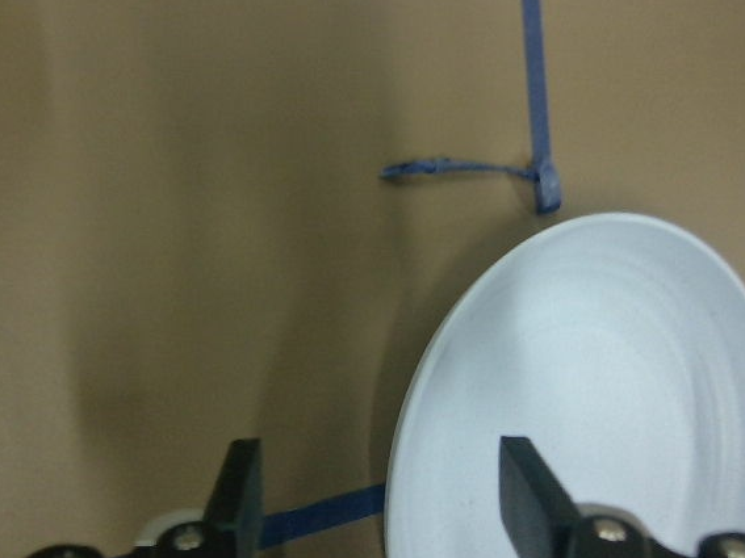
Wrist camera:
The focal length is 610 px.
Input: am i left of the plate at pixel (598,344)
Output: yes
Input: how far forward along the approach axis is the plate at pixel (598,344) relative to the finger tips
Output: 95 millimeters
